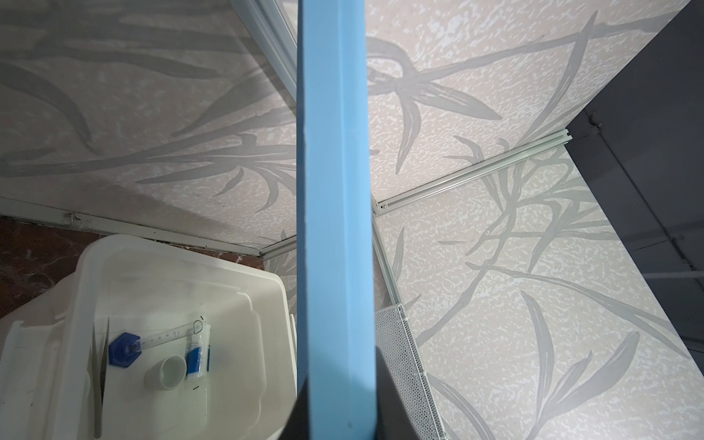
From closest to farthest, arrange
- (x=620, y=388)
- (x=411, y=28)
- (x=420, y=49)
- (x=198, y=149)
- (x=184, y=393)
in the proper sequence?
1. (x=411, y=28)
2. (x=420, y=49)
3. (x=198, y=149)
4. (x=184, y=393)
5. (x=620, y=388)

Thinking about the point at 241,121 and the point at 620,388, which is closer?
the point at 241,121

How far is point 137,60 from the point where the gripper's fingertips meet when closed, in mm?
303

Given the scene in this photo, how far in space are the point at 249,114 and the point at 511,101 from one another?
47.6 centimetres

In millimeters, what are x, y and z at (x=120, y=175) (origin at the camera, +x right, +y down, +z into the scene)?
(-321, -57, 343)

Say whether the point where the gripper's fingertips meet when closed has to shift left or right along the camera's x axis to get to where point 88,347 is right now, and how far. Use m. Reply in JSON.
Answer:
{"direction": "left", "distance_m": 0.202}

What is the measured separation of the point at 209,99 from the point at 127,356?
0.355 meters

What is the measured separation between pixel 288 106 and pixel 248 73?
0.065m

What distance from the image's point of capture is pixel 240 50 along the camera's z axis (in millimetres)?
247

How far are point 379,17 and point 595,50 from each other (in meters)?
0.411

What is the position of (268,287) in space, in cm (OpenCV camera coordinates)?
(-16.2, 12.7, 48.8)

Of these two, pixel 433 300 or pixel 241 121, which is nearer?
pixel 241 121

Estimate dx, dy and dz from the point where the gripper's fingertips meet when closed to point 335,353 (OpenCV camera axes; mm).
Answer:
(-3, -24, -41)

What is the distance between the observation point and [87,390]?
0.999ft

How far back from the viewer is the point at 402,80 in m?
0.348

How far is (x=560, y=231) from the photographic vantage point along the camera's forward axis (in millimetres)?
651

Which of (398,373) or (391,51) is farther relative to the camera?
(398,373)

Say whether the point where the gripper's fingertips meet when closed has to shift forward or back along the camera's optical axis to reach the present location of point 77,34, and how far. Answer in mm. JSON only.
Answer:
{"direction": "forward", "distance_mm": 104}

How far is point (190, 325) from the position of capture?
46.5 centimetres

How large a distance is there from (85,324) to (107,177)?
0.233m

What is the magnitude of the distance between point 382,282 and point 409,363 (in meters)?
0.205

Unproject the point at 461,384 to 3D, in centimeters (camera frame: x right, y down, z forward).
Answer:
(28.7, 40.0, 63.6)

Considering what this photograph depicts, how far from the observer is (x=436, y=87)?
38.3 cm

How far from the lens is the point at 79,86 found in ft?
0.760

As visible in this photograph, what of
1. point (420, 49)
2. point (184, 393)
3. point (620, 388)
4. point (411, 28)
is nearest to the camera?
point (411, 28)

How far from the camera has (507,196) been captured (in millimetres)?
699

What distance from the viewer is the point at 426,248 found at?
72.5 cm
